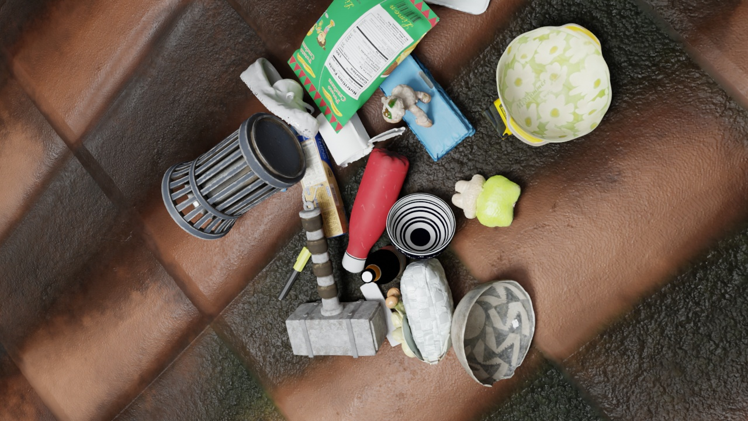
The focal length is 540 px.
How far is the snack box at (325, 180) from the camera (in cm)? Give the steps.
Edge pixels: (303, 136), (332, 237)
Physical size parallel to the image plane ≈ 20.1 cm
Apparent size = √((332 − 303)² + (237 − 136)²) = 105 px
Distance from the camera = focal length × physical size ÷ apparent size = 540 × 20.1 ÷ 105 = 103.4 cm
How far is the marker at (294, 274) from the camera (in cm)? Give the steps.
Edge pixels: (308, 249), (279, 300)
Physical size parallel to the image plane ≈ 11.6 cm
Apparent size = √((308 − 279)² + (300 − 249)²) = 59 px
Distance from the camera = focal length × physical size ÷ apparent size = 540 × 11.6 ÷ 59 = 106.2 cm
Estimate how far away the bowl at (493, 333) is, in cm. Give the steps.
Edge pixels: (489, 281), (489, 387)
Physical size parallel to the image plane ≈ 18.1 cm
Apparent size = 387 − 281 = 106 px
Distance from the camera = focal length × physical size ÷ apparent size = 540 × 18.1 ÷ 106 = 92.2 cm
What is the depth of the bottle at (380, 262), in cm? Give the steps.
Edge pixels: (364, 264), (406, 264)
Physical size parallel to the image plane ≈ 7.3 cm
Apparent size = 406 − 364 = 42 px
Distance from the camera = focal length × physical size ÷ apparent size = 540 × 7.3 ÷ 42 = 93.9 cm
